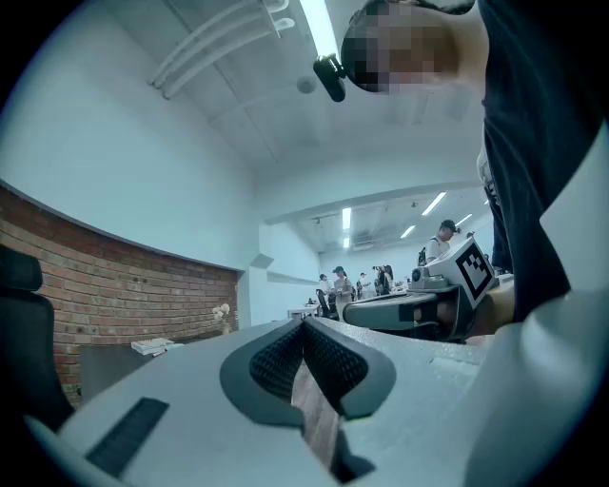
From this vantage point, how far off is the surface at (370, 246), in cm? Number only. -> 475.6
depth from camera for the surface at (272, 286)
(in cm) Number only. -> 252.6
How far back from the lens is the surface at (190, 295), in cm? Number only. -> 105.6
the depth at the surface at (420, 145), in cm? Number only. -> 148.1
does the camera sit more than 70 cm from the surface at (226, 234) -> Yep.
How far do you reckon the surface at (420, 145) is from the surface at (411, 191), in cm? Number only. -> 83.2
